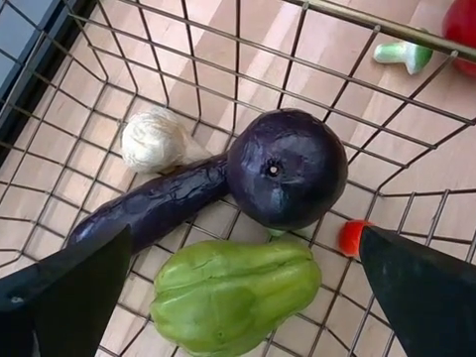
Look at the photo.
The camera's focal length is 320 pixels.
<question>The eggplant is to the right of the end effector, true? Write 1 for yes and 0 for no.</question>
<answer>0</answer>
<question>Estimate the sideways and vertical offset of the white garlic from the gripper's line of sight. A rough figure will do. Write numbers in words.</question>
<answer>five centimetres to the left / one centimetre up</answer>
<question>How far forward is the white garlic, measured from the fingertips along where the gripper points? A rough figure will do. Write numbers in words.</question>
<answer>eleven centimetres</answer>
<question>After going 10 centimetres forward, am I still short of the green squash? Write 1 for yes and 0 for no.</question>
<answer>0</answer>
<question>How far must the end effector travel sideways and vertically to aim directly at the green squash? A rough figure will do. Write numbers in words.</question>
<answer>zero centimetres to the left / six centimetres down</answer>
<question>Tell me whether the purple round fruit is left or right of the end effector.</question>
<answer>right</answer>
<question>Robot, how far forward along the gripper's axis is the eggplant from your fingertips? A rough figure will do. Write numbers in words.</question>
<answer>nine centimetres</answer>
